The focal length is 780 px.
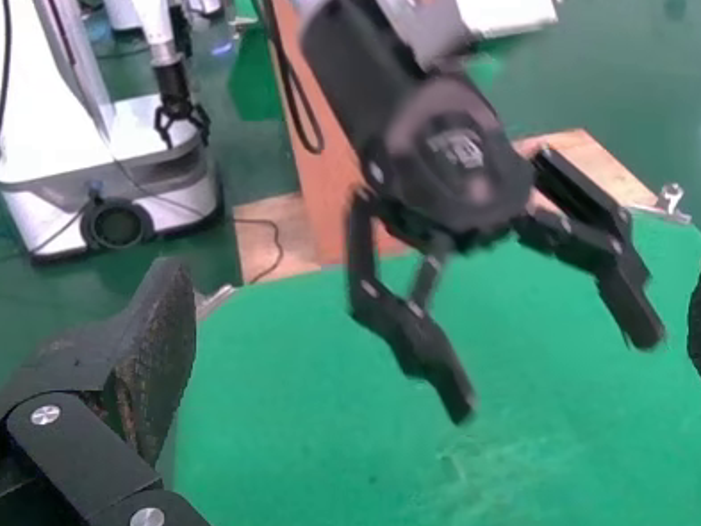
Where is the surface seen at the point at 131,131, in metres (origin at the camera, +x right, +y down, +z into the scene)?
(-0.532, -0.323, 1.925)

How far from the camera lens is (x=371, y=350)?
2.416 feet

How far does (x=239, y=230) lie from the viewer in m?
1.972

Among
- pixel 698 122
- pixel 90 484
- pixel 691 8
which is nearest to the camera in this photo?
pixel 90 484

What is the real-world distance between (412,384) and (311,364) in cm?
9.7

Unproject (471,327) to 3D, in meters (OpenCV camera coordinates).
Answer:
(0.118, 0.062, 0.749)

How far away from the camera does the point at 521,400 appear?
0.667 meters

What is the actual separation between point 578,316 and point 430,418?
0.636 ft

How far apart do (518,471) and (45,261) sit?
1.705 metres

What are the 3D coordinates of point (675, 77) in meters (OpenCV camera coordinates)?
(0.701, -0.401, 1.626)

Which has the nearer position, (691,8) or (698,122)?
(698,122)

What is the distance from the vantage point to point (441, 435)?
64.4cm

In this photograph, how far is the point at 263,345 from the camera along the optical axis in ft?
2.476

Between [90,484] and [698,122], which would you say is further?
[698,122]

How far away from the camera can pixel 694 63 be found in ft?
5.510

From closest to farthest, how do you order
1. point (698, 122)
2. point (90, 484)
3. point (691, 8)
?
point (90, 484) → point (698, 122) → point (691, 8)

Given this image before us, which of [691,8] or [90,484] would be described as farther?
[691,8]

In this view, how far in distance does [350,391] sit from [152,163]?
136.7 centimetres

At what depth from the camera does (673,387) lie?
0.663 metres

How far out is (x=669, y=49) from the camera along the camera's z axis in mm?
1746

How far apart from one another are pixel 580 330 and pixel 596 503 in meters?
0.197

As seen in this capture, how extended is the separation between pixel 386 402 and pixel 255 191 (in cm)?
146.1

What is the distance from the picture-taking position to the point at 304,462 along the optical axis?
636 millimetres
